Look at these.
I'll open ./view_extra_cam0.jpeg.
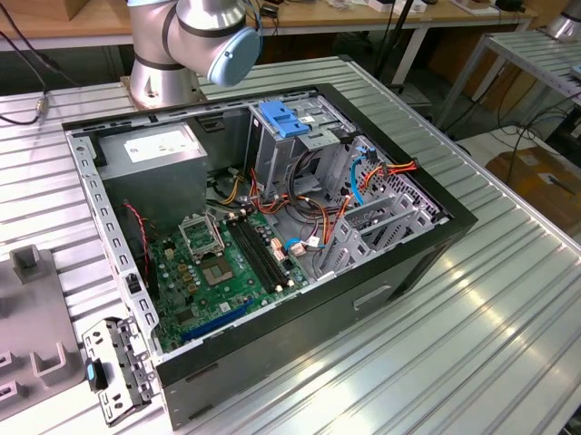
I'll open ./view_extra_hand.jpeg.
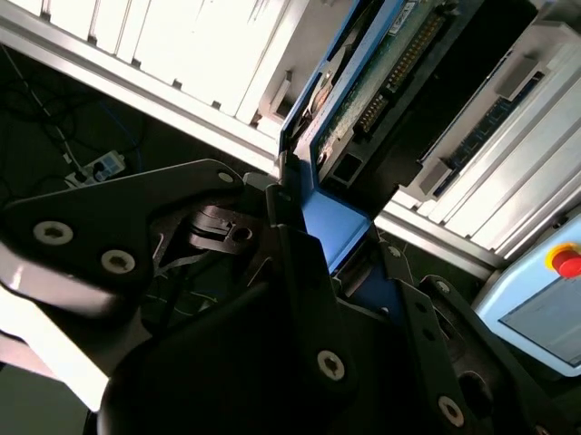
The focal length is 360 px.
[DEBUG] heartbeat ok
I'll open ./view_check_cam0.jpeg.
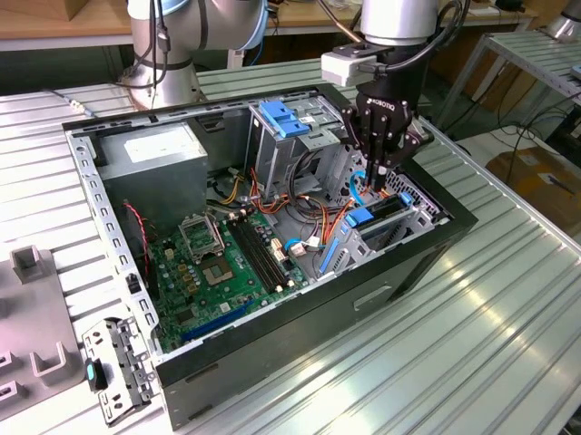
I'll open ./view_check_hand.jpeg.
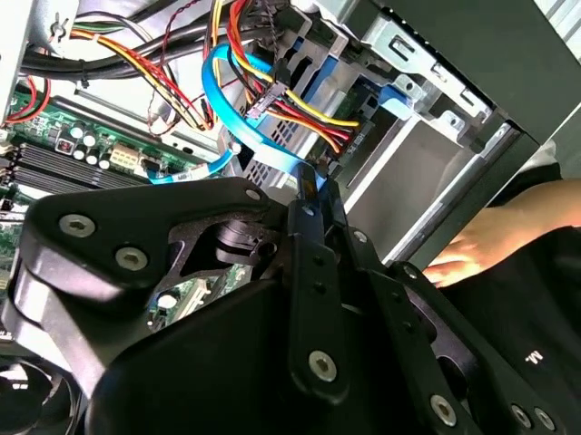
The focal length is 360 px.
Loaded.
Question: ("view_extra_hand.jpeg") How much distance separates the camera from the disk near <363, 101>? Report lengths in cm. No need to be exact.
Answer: 12 centimetres

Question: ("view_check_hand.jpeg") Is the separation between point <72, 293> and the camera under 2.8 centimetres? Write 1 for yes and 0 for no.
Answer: 0

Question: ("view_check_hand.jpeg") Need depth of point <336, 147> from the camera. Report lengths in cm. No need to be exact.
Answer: 17 centimetres

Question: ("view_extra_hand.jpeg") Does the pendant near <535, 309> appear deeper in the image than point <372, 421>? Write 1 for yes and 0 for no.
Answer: 1

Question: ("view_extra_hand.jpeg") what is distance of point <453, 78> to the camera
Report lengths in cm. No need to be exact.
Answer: 10 centimetres

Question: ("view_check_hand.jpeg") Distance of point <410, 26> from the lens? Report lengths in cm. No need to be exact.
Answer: 13 centimetres

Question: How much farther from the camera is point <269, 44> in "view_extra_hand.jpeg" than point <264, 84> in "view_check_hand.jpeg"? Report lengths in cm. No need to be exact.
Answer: 17 centimetres

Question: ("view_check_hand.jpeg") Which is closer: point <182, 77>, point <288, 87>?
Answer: Point <288, 87>

